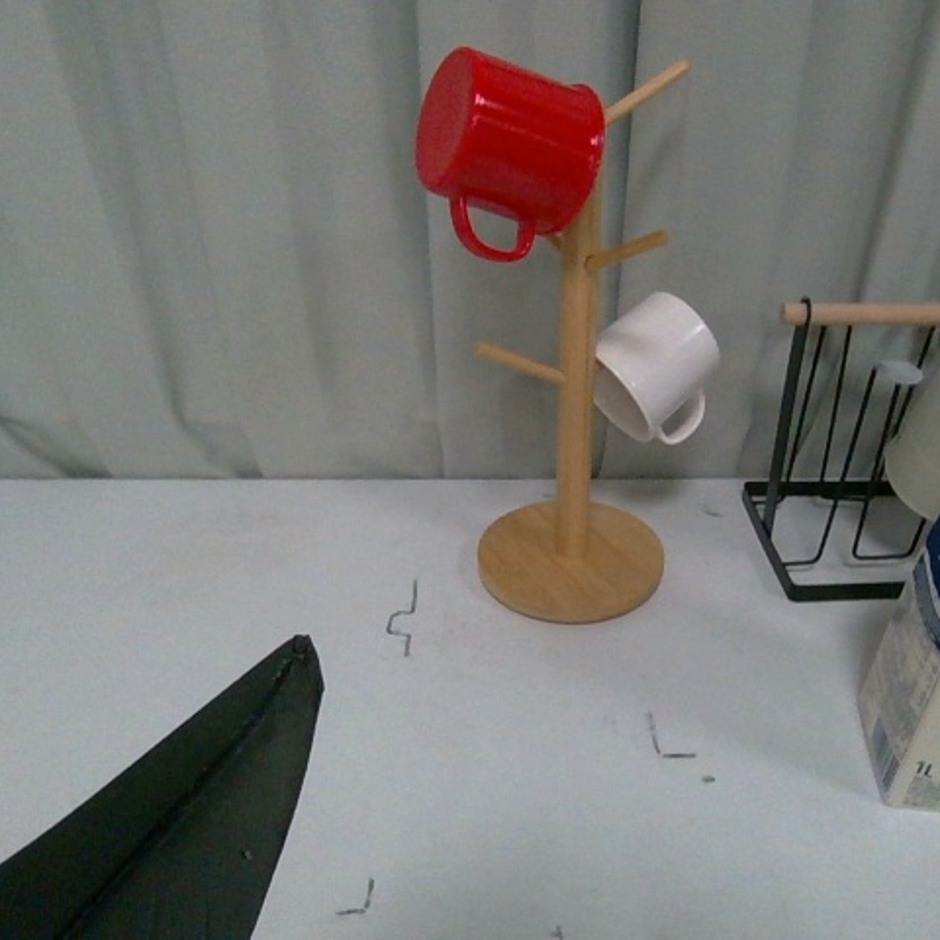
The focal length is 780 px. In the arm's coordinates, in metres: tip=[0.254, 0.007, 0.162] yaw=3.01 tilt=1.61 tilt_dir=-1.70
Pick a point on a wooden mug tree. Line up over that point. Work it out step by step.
Wooden mug tree: at (570, 390)
Spot straight below the gripper: below the image
Error right in the image ≈ 0.006 m
Error up in the image ≈ 0.352 m
Image right, in the arm's axes = (cos(yaw), sin(yaw)) = (cos(3.01), sin(3.01)) = (-0.991, 0.131)
Image up, in the arm's axes = (-sin(yaw), cos(yaw)) = (-0.131, -0.991)
Move = error right × image right + error up × image up = 0.006 × (-0.991, 0.131) + 0.352 × (-0.131, -0.991) = (-0.052, -0.348) m
Goal = tip + move = (0.254, 0.007) + (-0.052, -0.348) = (0.202, -0.341) m
Length of the move = √((-0.052)² + (-0.348)²) = 0.352 m
Lined up before moving (within 0.02 m)? 0.352 ≥ 0.02, so no
